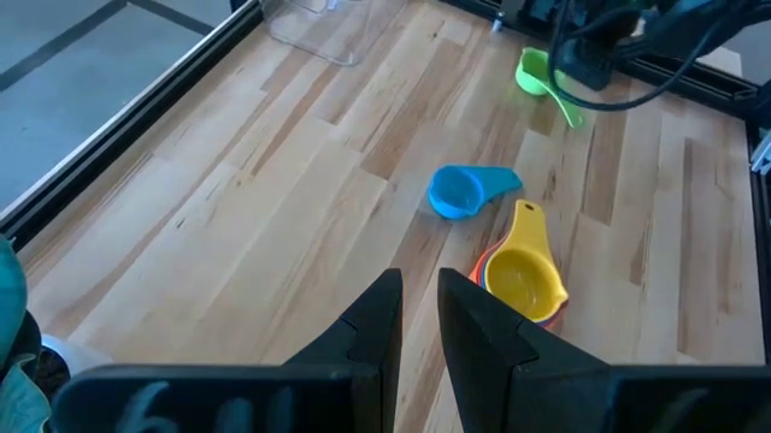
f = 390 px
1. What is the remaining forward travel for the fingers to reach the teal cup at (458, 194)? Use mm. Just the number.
325
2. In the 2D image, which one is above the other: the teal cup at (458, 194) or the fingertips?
the teal cup at (458, 194)
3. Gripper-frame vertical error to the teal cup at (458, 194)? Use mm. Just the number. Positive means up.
-67
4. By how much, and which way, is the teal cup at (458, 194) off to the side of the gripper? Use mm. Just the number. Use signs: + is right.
+68
